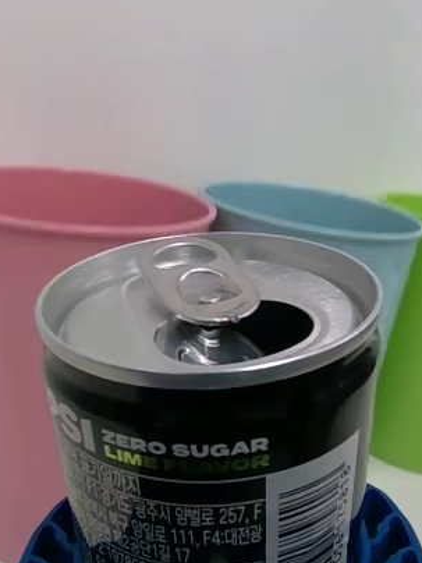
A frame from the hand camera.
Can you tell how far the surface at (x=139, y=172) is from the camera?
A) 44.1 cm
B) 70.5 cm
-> A
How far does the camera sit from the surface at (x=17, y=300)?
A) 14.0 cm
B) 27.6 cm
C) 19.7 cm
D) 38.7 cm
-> B
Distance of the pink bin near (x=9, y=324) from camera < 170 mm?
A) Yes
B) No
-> B
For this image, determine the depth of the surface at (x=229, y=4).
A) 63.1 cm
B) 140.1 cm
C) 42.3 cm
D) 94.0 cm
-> C
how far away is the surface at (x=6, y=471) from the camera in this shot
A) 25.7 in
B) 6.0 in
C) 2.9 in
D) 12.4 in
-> D
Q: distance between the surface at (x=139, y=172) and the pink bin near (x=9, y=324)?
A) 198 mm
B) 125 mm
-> A
